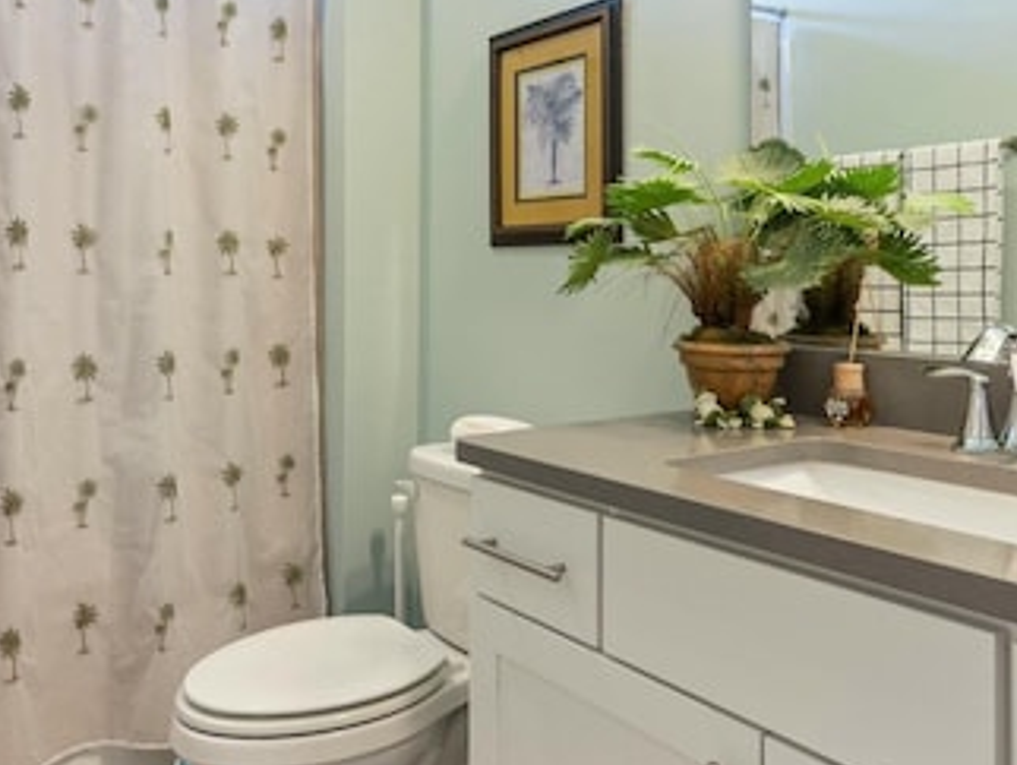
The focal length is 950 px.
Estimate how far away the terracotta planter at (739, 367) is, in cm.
130.5
